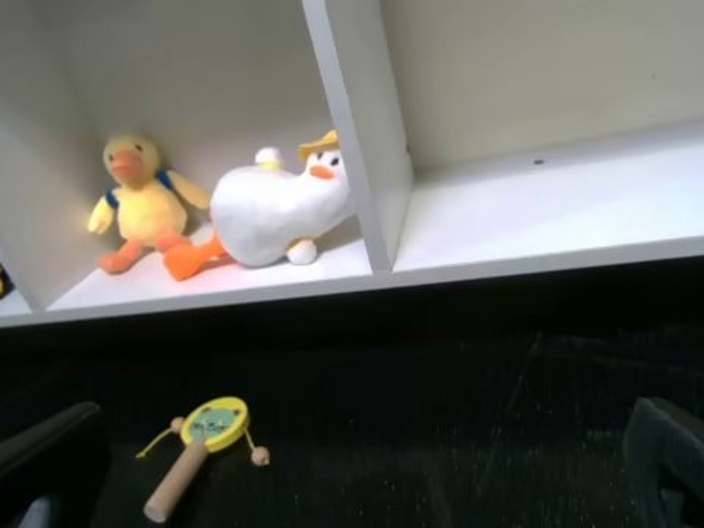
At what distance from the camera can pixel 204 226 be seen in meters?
0.491

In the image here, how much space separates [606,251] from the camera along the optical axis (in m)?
0.285

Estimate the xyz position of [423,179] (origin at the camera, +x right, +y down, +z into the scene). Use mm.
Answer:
(67, -80, 460)

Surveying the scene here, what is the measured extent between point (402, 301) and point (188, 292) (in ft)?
0.624

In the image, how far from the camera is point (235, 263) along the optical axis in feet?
1.289

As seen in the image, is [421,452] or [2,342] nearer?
[421,452]

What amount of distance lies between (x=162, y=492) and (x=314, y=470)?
0.096m

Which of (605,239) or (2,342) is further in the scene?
(2,342)

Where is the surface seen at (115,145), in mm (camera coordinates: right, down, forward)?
(-222, -111, 443)

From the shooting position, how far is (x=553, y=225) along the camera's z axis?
32.2 centimetres

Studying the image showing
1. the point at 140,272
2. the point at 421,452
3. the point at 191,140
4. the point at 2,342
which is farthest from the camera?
the point at 2,342

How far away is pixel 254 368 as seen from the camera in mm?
412

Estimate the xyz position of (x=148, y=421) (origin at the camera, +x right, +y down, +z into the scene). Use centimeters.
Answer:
(-16.7, 13.0, 38.7)

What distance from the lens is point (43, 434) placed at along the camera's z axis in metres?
0.076

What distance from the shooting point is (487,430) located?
11.75 inches

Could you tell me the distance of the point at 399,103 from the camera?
45.0 cm

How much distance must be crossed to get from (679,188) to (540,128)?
5.96 inches

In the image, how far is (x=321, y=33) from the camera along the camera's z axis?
0.841 feet

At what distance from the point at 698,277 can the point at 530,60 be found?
22.3cm

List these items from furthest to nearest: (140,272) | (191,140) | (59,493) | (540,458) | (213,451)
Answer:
(191,140)
(140,272)
(213,451)
(540,458)
(59,493)

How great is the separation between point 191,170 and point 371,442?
331mm

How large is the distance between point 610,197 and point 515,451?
0.186m

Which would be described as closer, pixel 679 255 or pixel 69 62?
pixel 679 255
